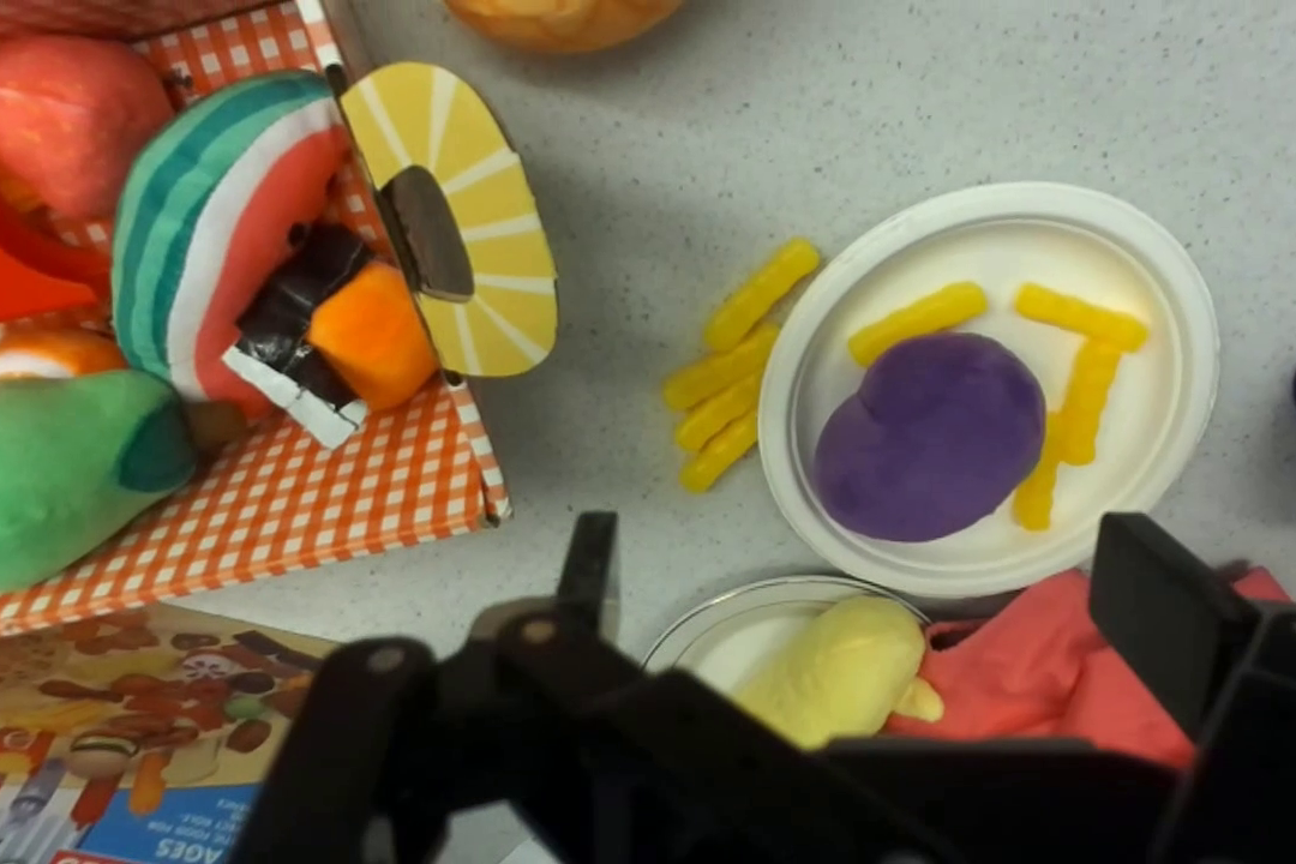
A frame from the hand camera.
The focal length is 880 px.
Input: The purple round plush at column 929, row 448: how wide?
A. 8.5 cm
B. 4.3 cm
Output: A
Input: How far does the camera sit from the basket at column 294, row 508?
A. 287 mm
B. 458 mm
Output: A
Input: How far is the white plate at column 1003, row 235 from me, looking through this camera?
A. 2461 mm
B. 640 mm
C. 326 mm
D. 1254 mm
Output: C
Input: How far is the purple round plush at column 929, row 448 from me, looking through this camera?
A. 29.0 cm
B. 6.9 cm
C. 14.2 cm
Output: A
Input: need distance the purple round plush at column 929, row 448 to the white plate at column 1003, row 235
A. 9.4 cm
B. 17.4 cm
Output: A
